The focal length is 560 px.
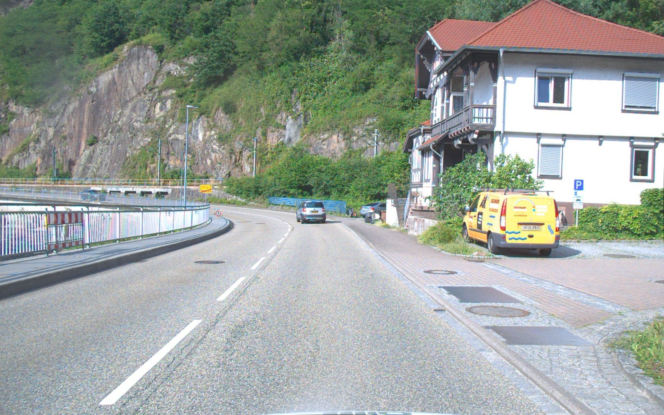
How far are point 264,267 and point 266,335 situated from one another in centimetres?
736

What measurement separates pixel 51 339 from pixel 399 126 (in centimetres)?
7034

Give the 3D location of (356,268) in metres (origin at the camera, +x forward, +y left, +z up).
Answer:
(14.11, -0.47, -1.55)

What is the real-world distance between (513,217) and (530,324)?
9582mm

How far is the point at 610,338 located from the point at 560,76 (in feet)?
63.9

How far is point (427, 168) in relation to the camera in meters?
30.3

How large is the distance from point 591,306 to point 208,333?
580 centimetres

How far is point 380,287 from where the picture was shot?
10.9m

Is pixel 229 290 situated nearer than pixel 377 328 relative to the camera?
No

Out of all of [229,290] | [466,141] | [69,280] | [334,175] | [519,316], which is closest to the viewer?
[519,316]

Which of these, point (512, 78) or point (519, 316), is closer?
point (519, 316)

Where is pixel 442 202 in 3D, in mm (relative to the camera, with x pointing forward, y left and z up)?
(24467, -4604, 51)

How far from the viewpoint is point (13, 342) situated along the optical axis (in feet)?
20.4

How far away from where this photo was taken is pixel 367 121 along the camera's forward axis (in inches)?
3094

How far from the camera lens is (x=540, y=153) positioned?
76.2 ft

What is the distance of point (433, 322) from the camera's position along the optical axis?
7520 millimetres

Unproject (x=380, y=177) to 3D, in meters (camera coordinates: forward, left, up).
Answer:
(57.68, -4.49, 2.63)

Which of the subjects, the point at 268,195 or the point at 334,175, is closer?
the point at 334,175

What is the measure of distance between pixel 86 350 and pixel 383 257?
11.7 m

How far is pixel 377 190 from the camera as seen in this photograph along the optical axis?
57690 millimetres

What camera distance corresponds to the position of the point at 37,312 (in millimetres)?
8050

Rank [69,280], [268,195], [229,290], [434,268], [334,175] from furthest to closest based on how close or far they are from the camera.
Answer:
1. [268,195]
2. [334,175]
3. [434,268]
4. [69,280]
5. [229,290]

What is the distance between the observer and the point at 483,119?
2560 centimetres
